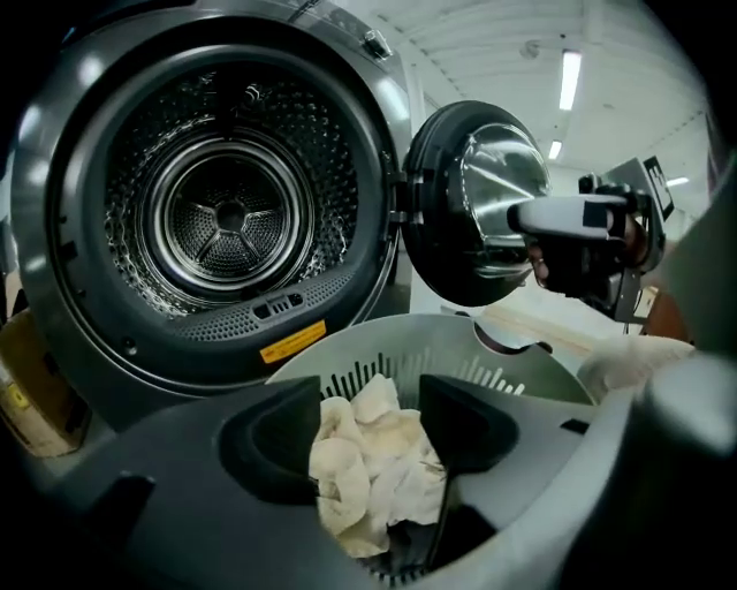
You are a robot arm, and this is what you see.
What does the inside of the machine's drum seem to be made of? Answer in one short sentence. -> It seems to be made of shiny metal.
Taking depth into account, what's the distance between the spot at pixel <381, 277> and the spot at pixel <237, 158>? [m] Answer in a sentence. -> I get 0.596 m.
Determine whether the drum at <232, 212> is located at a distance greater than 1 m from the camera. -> No.
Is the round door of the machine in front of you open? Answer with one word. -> Yes
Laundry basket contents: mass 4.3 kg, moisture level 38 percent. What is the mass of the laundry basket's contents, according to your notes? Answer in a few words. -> 4.3 kg
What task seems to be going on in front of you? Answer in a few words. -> Handling laundry at a dryer
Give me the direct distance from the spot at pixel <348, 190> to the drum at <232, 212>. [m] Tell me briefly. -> About 0.379 m apart.
